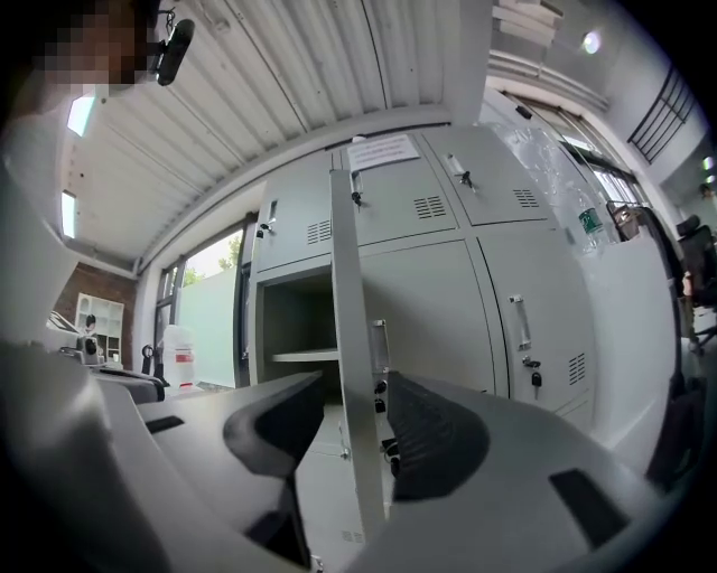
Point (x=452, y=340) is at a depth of 289mm.
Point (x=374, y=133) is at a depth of 1118mm.
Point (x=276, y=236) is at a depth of 470mm.
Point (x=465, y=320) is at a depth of 292mm.
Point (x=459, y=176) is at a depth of 369mm.
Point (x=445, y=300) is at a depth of 311mm.
